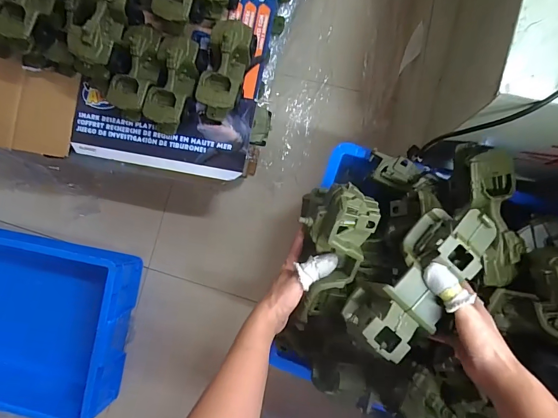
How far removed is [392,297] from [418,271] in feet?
0.123

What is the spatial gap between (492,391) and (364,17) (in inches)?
34.26

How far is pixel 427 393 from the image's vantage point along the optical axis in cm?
44.3

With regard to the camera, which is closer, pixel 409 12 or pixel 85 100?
pixel 85 100

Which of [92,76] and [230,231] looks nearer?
[92,76]

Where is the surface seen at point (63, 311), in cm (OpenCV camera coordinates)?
(-75.4, 35.9, 123.4)

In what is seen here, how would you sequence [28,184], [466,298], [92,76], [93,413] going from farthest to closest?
1. [28,184]
2. [93,413]
3. [92,76]
4. [466,298]

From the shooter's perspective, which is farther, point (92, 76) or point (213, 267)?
point (213, 267)

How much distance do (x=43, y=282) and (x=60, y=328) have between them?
0.550ft

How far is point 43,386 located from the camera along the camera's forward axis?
3.758ft

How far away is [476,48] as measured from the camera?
561mm

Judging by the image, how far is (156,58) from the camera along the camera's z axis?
0.710 metres

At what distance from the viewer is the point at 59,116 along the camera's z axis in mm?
843

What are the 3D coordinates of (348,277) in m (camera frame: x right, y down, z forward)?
(0.081, 0.081, 0.414)

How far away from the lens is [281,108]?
0.919 meters

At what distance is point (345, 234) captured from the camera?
1.291 feet

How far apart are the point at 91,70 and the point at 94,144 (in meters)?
0.158

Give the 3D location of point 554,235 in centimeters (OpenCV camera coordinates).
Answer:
(36.1, 3.5, 46.3)

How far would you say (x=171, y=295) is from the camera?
100.5 cm

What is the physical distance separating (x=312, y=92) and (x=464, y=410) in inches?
29.56

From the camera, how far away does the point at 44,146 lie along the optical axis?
840 millimetres

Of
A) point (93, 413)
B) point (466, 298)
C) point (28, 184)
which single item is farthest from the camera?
point (28, 184)

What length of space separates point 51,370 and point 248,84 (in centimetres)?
114.4
